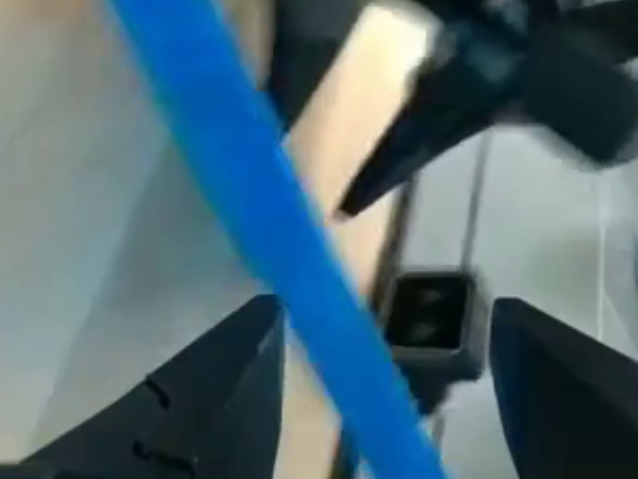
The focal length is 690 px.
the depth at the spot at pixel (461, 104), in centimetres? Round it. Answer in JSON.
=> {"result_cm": 22}
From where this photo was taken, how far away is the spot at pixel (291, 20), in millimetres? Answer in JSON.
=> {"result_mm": 238}
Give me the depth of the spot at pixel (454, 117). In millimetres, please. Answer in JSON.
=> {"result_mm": 225}
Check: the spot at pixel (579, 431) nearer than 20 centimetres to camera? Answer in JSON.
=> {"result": true}
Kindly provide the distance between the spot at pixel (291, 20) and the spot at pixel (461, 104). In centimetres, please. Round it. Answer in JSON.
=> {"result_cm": 7}
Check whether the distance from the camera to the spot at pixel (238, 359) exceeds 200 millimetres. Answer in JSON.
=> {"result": false}
